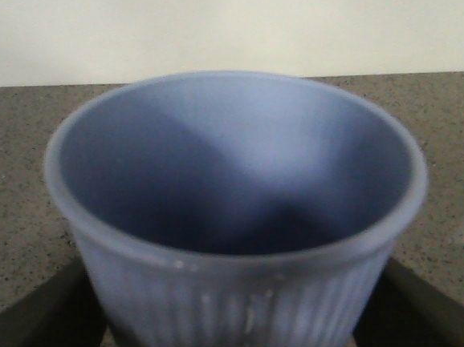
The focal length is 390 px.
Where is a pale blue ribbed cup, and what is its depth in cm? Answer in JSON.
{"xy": [237, 205], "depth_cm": 12.8}
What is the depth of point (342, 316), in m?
0.070
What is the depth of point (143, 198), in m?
0.113
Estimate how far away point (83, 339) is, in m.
0.091
